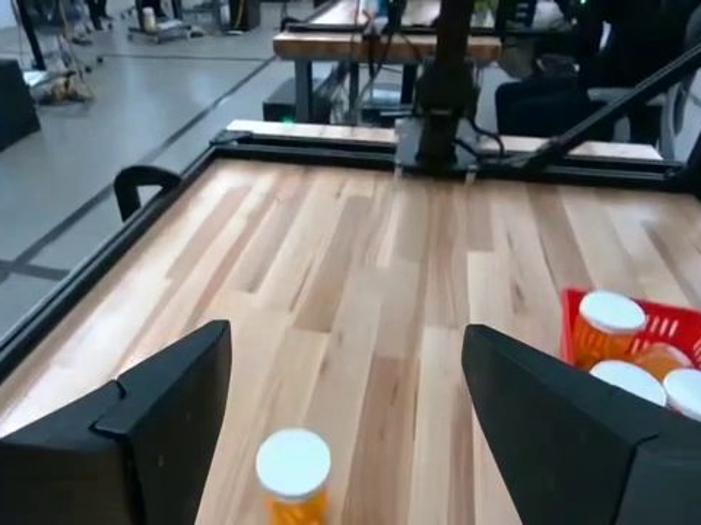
Is the spot at [592, 263] nearer than 54 inches to the camera or not? Write 1 for yes and 0 for no. 1
Tell me the distance between the camera and the spot at [618, 414]. No need to be exact. Tell me briefly. 3 inches or so.
Estimate the camera's range to the spot at [44, 184]. No need to be exact. Tell me briefly. Approximately 99 inches.
From where this photo was taken, how far away is the spot at [263, 321]? No need to be exact. Tell me briefly. Maybe 19 inches.
Of the spot at [339, 360] and the spot at [212, 56], which has the smaller depth? Tell me briefly. The spot at [339, 360] is the nearer one.
What's the spatial distance between the spot at [339, 360] and the spot at [592, 263]? No need to be exact. Tell me briefly. Around 13 inches, point to point.
How far back from the lens is the spot at [434, 471]? No need to be exact. Tell me briefly. I'd say 14 inches.
